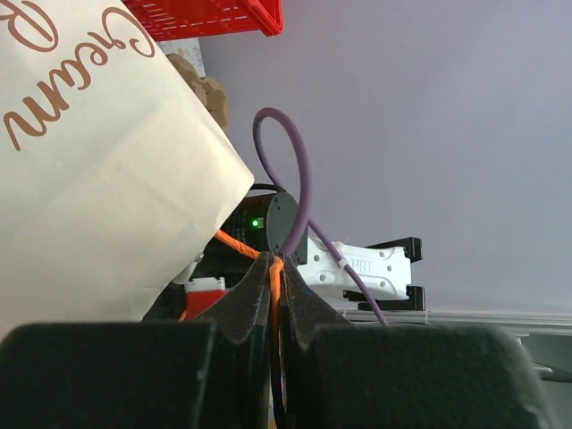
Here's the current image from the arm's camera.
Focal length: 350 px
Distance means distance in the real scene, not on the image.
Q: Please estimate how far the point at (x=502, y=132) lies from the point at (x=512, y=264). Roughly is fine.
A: 297mm.
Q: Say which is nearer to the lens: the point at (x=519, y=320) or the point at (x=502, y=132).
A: The point at (x=502, y=132).
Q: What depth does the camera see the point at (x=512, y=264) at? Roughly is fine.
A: 779mm.
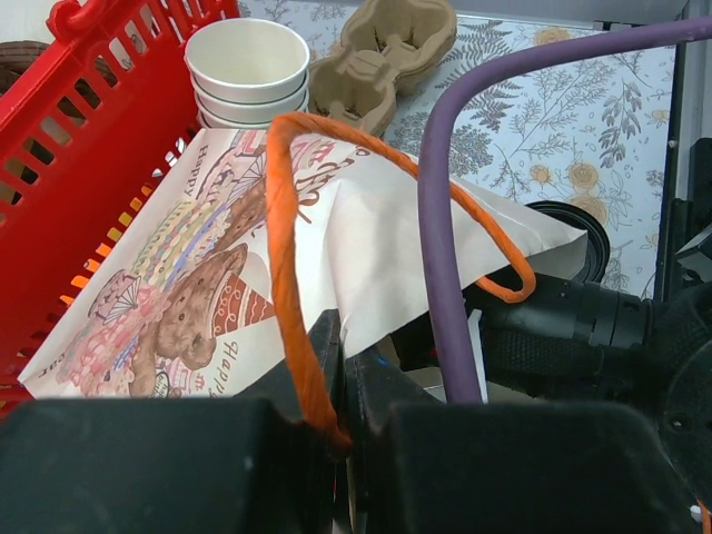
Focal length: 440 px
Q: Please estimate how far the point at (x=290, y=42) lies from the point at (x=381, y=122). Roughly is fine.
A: 110mm.
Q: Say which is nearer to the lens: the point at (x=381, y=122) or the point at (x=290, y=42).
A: The point at (x=290, y=42).
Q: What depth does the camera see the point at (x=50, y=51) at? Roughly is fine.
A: 233mm.
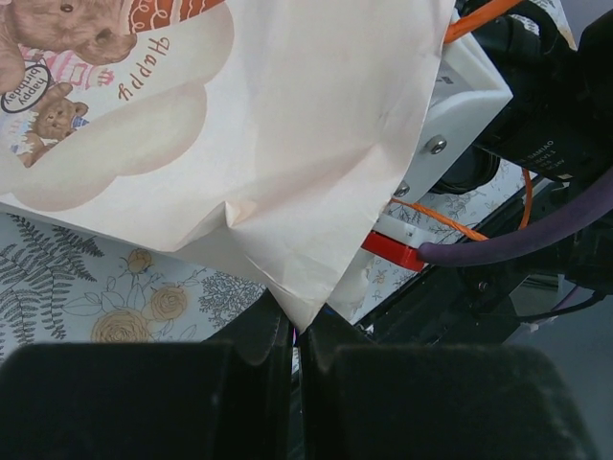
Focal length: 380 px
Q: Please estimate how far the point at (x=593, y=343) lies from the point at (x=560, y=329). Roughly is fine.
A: 73mm.
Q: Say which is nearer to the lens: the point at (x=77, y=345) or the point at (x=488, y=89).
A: The point at (x=77, y=345).
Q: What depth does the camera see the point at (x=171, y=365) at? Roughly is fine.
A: 32mm.
